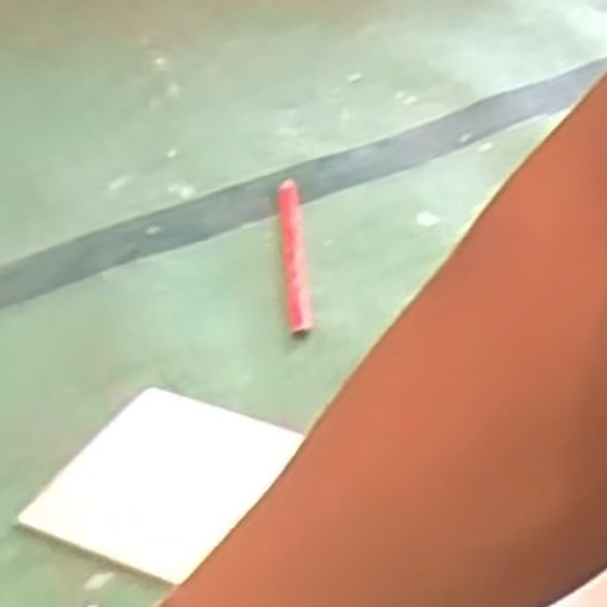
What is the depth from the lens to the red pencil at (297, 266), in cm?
71.0
